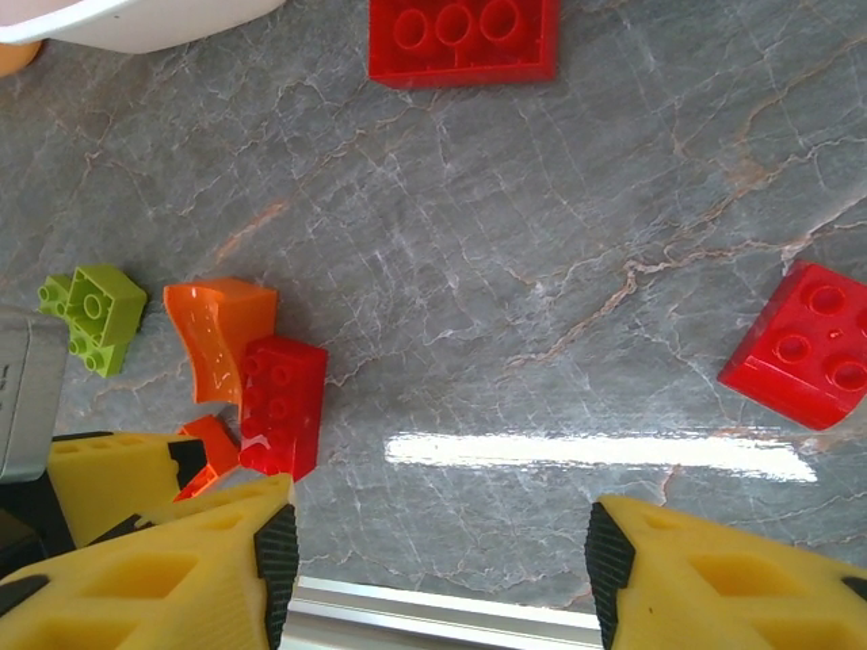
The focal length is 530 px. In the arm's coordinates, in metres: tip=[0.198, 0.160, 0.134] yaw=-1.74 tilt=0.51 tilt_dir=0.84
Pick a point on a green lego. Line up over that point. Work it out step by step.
Green lego: pixel (92, 314)
Where the gripper would land: (577, 357)
Error right in the picture ≈ -0.247 m
Error up in the picture ≈ 0.003 m
Picture right, in the arm's axes = (cos(yaw), sin(yaw)) = (cos(-1.74), sin(-1.74)) = (-0.168, -0.986)
Picture up, in the arm's axes = (-sin(yaw), cos(yaw)) = (0.986, -0.168)
Move = error right × picture right + error up × picture up = -0.247 × (-0.168, -0.986) + 0.003 × (0.986, -0.168) = (0.044, 0.243) m
New position = tip + move = (0.198, 0.160) + (0.044, 0.243) = (0.242, 0.403) m
Distance to move = √(0.044² + 0.243²) = 0.247 m
Lined up already (within 0.02 m)? 0.247 ≥ 0.02, so no
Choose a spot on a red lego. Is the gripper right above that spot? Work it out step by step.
Red lego: pixel (461, 38)
Where the gripper would land: (577, 357)
Error right in the picture ≈ -0.038 m
Error up in the picture ≈ 0.112 m
Picture right, in the arm's axes = (cos(yaw), sin(yaw)) = (cos(-1.74), sin(-1.74)) = (-0.168, -0.986)
Picture up, in the arm's axes = (-sin(yaw), cos(yaw)) = (0.986, -0.168)
Move = error right × picture right + error up × picture up = -0.038 × (-0.168, -0.986) + 0.112 × (0.986, -0.168) = (0.117, 0.019) m
New position = tip + move = (0.198, 0.160) + (0.117, 0.019) = (0.315, 0.179) m
Distance to move = √(0.117² + 0.019²) = 0.119 m
Lined up (within 0.02 m)? 0.119 ≥ 0.02, so no
